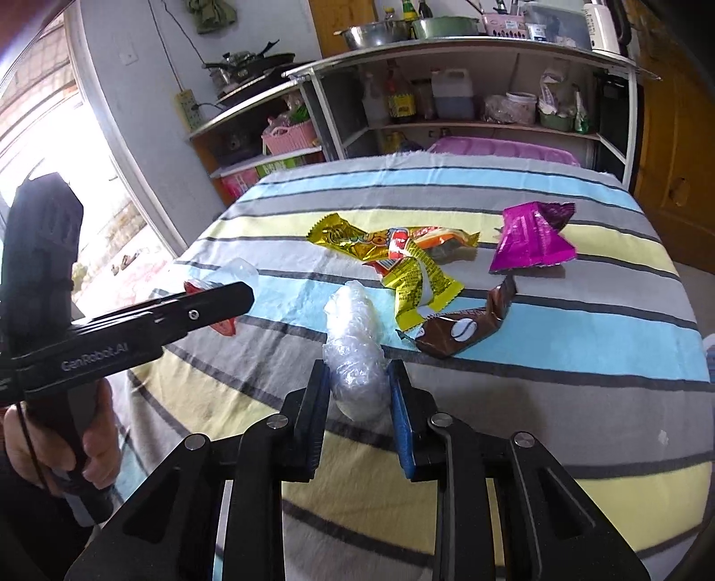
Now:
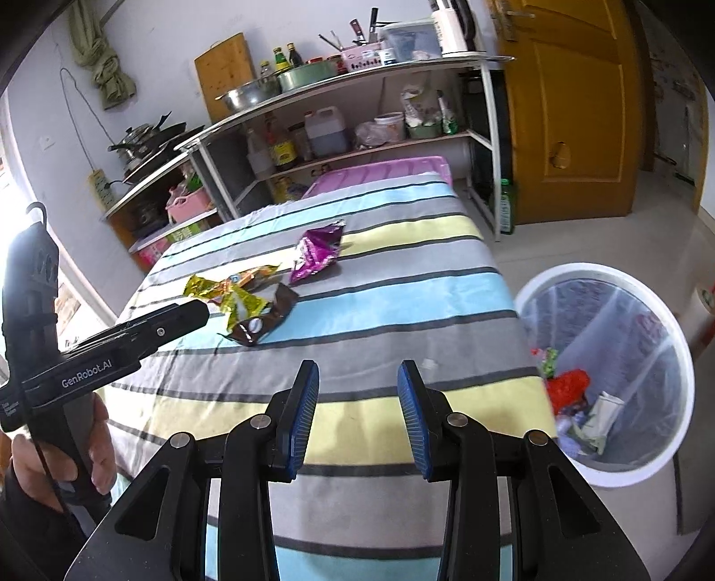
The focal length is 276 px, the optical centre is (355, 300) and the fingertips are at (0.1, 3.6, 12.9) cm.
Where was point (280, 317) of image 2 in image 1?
[497, 320]
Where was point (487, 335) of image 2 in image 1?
[698, 409]
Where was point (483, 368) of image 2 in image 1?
[691, 448]
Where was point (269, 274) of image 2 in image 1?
[463, 243]
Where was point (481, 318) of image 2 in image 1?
[696, 388]
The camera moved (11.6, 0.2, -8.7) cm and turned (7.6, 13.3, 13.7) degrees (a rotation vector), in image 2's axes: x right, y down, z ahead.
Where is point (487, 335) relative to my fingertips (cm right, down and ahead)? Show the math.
Match in image 1: (698, 409)
Lens distortion: too large to triangulate
Estimated depth ≈ 17.7 cm
Right of the camera ≈ 9.3 cm
Down from the camera ≈ 2.5 cm
From the fingertips = (right, down, depth) - fingertips = (9.3, 2.5, 17.7) - (0.1, 3.6, 12.9) = (9.2, -1.1, 4.8) cm
Is that point where the fingertips would close? no
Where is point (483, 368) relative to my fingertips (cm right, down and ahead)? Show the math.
Match in image 1: (691, 448)
Lens distortion: too large to triangulate
Estimated depth ≈ 16.2 cm
Right of the camera ≈ 8.3 cm
Down from the camera ≈ 4.4 cm
From the fingertips = (right, down, depth) - fingertips = (8.3, 4.4, 16.2) - (0.1, 3.6, 12.9) = (8.2, 0.8, 3.3) cm
Is that point where the fingertips would close? no
